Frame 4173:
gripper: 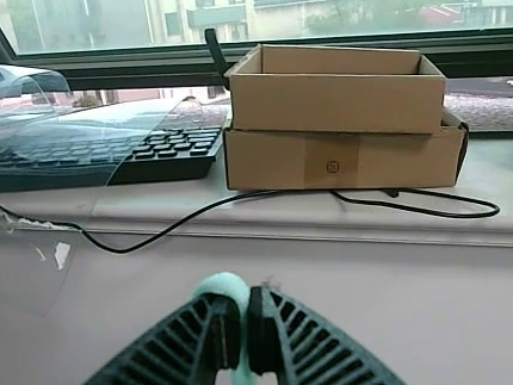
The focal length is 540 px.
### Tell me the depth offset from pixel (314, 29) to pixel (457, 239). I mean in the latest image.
-0.304 m.

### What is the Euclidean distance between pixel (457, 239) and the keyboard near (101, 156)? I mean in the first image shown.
0.275 m.

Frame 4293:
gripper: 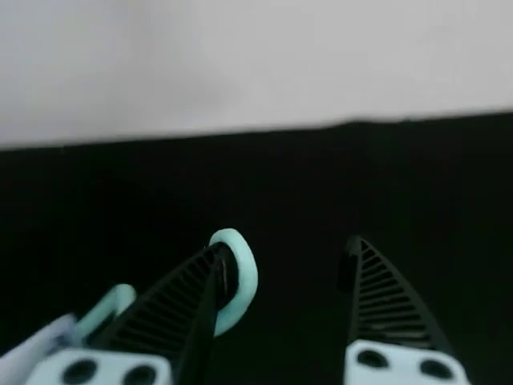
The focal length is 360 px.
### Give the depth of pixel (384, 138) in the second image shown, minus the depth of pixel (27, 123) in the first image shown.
-0.163 m.

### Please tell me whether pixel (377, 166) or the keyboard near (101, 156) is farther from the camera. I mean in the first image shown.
The keyboard near (101, 156).

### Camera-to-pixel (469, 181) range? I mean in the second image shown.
0.303 m.

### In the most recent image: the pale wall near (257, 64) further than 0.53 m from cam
No.

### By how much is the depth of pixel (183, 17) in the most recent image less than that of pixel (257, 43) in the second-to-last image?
0.344 m.

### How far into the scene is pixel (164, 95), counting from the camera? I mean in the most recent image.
0.357 m.

